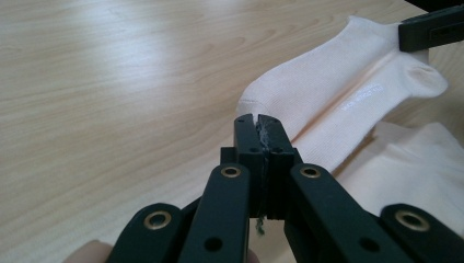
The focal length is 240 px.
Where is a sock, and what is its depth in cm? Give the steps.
Location: (338, 82)
Endpoints: (308, 51), (366, 133)
Span in the image = √((366 − 308)² + (133 − 51)²) = 100 px
Physical span ≈ 6.3 cm
Distance from the camera = focal length × physical span ÷ span in the image = 240 × 6.3 ÷ 100 = 15.1 cm
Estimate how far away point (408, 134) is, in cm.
20.9
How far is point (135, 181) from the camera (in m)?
0.151
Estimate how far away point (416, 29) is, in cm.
18.6
